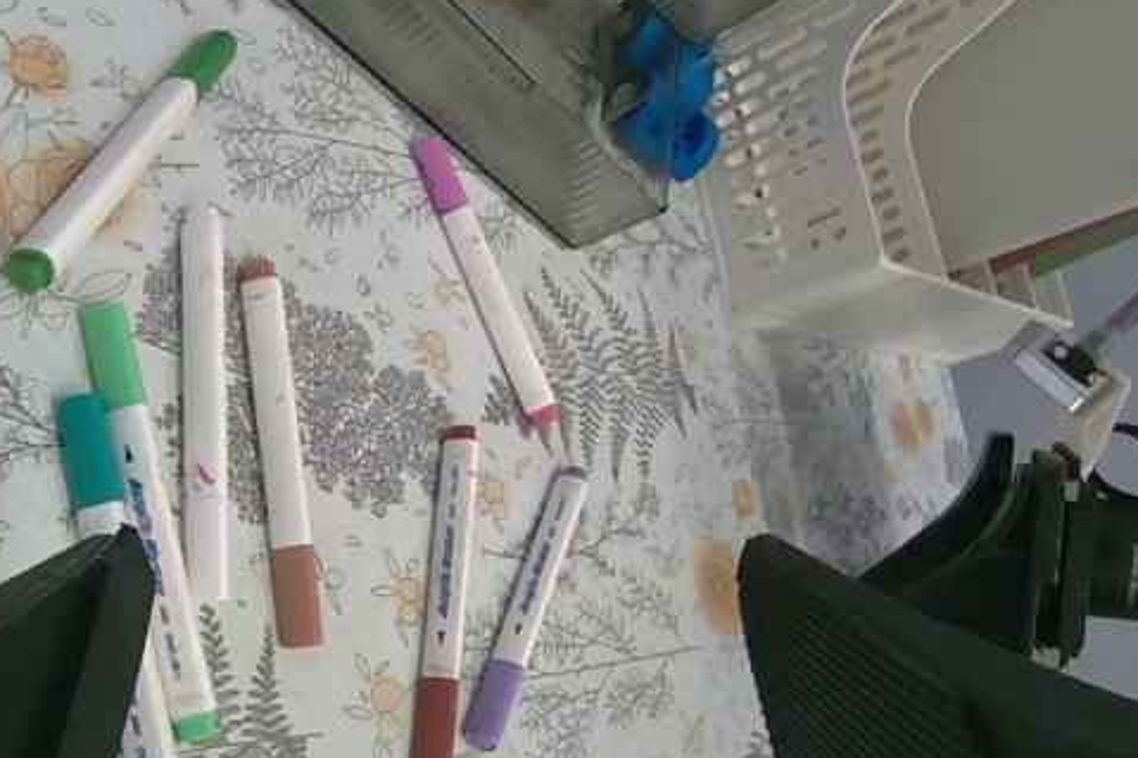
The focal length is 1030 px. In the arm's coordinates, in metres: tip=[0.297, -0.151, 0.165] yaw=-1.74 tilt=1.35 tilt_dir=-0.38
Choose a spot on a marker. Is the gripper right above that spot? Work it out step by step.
Marker: pixel (500, 690)
Going straight down, the gripper lands at: (15, 666)
Error right in the picture ≈ 0.165 m
Error up in the picture ≈ 0.009 m (measured parallel to the ground, though from here the point appears below the landing spot)
Picture right, in the arm's axes = (cos(yaw), sin(yaw)) = (cos(-1.74), sin(-1.74)) = (-0.168, -0.986)
Picture up, in the arm's axes = (-sin(yaw), cos(yaw)) = (0.986, -0.168)
Move = error right · picture right + error up · picture up = 0.165 · (-0.168, -0.986) + 0.009 · (0.986, -0.168) = (-0.019, -0.164) m
New position = tip + move = (0.297, -0.151) + (-0.019, -0.164) = (0.278, -0.315) m
Distance to move = √((-0.019)² + (-0.164)²) = 0.165 m
Lined up (within 0.02 m)? 0.165 ≥ 0.02, so no
